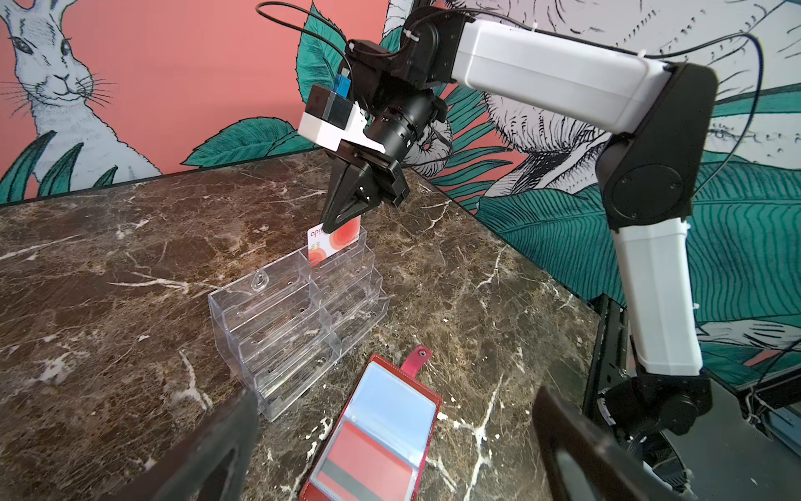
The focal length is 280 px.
Question: I'm teleoperating. How do I nudge the gripper in its own frame to get to the red card holder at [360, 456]?
Answer: 1.2 in left, 8.8 in down, 4.1 in forward.

